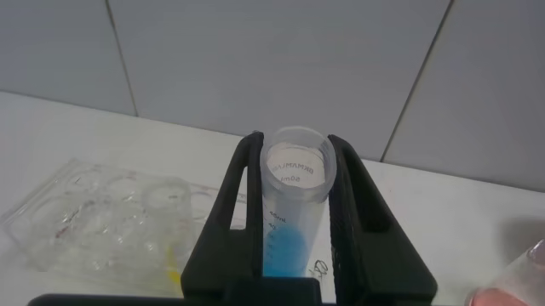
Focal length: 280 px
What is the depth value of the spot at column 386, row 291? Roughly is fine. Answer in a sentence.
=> The spot at column 386, row 291 has a depth from the camera of 6cm.
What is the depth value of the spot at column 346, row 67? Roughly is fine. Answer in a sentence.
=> The spot at column 346, row 67 has a depth from the camera of 34cm.
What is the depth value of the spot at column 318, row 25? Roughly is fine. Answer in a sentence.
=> The spot at column 318, row 25 has a depth from the camera of 32cm.
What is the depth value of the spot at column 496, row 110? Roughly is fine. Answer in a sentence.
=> The spot at column 496, row 110 has a depth from the camera of 33cm.
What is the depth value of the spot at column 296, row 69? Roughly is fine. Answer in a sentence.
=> The spot at column 296, row 69 has a depth from the camera of 36cm.
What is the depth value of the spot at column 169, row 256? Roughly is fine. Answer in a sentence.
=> The spot at column 169, row 256 has a depth from the camera of 25cm.
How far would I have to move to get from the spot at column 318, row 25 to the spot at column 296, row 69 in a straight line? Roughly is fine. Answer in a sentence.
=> The spot at column 296, row 69 lies at a distance from the spot at column 318, row 25 of about 6cm.
